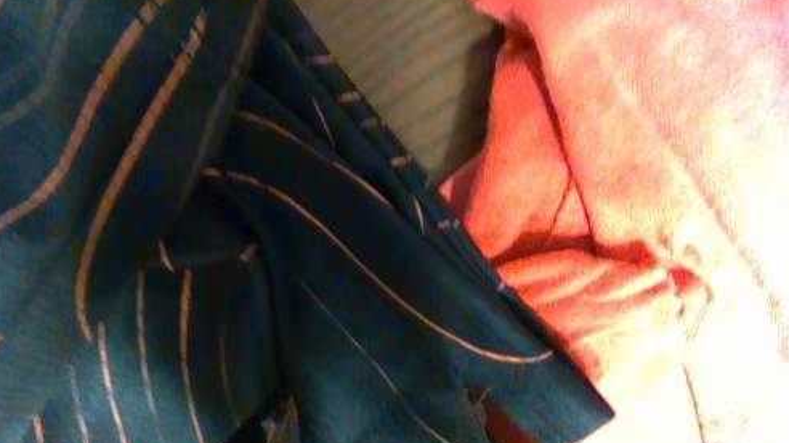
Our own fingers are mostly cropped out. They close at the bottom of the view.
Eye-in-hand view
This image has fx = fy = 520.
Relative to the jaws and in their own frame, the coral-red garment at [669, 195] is 5.9 centimetres to the right, 3.6 centimetres up and 2.6 centimetres forward.
